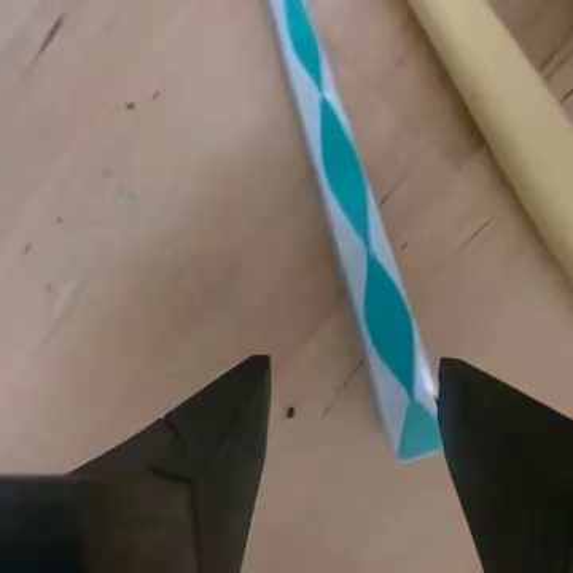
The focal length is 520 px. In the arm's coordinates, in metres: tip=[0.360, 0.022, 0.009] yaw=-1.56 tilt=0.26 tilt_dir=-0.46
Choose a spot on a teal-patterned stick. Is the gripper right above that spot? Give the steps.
Teal-patterned stick: pixel (393, 349)
Where the gripper would land: (347, 356)
Offset right in the image ≈ 0.008 m
Offset up in the image ≈ 0.004 m
Image right, in the arm's axes = (cos(yaw), sin(yaw)) = (cos(-1.56), sin(-1.56)) = (0.011, -1.000)
Image up, in the arm's axes = (-sin(yaw), cos(yaw)) = (1.000, 0.011)
Move = offset right * image right + offset up * image up = 0.008 * (0.011, -1.000) + 0.004 * (1.000, 0.011) = (0.004, -0.008) m
New position = tip + move = (0.360, 0.022) + (0.004, -0.008) = (0.364, 0.014) m
Distance to move = sqrt(0.004^2 + (-0.008)^2) = 0.009 m
Lined up (within 0.02 m)? 0.009 < 0.02, so yes
